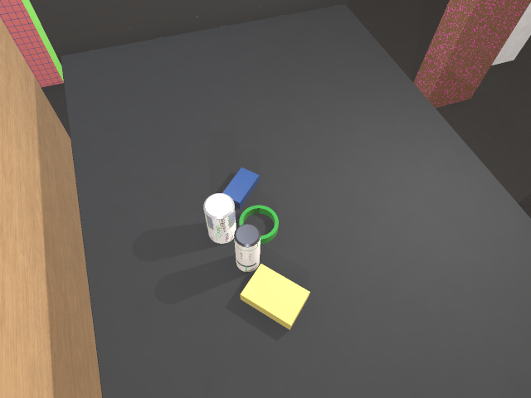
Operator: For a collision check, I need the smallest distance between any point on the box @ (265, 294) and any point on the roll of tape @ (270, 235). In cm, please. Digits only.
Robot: 6.3
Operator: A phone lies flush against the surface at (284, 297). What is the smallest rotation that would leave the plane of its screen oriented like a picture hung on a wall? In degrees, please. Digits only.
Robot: 90
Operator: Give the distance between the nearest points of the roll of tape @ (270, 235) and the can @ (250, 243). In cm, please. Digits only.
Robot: 2.2
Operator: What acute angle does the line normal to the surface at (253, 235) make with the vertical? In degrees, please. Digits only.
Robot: 2
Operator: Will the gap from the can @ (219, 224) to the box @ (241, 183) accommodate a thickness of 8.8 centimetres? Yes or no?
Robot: No
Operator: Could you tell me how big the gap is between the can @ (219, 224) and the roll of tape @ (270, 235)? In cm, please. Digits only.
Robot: 0.8
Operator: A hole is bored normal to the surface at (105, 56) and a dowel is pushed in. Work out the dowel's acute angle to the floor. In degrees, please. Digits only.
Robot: 90
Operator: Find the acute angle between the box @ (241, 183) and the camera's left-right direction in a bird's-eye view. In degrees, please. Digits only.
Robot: 62
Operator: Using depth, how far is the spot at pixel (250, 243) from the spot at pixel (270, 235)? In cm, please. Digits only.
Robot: 14.2
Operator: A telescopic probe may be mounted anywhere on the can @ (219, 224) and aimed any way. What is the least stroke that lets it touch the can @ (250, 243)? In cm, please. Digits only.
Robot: 3.9
